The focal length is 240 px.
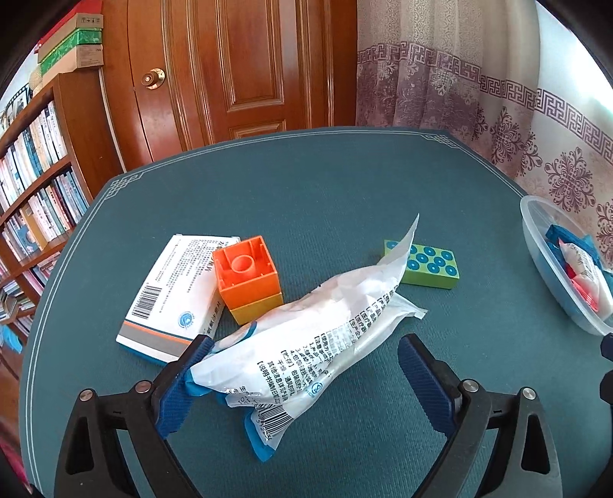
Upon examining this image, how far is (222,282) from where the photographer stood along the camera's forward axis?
118mm

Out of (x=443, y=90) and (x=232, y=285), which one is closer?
(x=232, y=285)

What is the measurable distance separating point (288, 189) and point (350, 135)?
0.693ft

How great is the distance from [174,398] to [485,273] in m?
0.233

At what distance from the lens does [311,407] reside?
4.41 inches

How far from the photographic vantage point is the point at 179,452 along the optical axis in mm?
88

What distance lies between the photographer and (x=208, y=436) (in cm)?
9.8

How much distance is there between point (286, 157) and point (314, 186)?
0.095 metres

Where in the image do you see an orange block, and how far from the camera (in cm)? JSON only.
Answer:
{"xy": [247, 274], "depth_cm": 12.3}

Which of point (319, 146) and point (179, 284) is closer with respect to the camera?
point (179, 284)

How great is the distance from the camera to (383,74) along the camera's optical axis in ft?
1.259

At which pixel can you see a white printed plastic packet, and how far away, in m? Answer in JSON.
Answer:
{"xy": [307, 330], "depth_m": 0.093}

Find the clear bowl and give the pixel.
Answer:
(536, 245)

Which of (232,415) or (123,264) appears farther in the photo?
(123,264)

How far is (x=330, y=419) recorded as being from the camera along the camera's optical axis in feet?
0.352

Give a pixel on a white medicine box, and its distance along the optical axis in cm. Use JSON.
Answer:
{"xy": [172, 295], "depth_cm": 13.6}

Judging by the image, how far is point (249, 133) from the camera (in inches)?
26.43

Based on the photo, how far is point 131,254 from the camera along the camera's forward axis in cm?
19.1

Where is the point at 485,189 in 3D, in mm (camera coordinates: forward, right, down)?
(266, 268, -121)

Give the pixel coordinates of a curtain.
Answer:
[441, 65]

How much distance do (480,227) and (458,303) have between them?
4.73 inches

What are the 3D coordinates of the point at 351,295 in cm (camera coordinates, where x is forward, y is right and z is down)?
(10.5, 2.0, 1.2)

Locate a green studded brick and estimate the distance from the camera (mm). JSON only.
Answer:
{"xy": [429, 264], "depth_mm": 155}
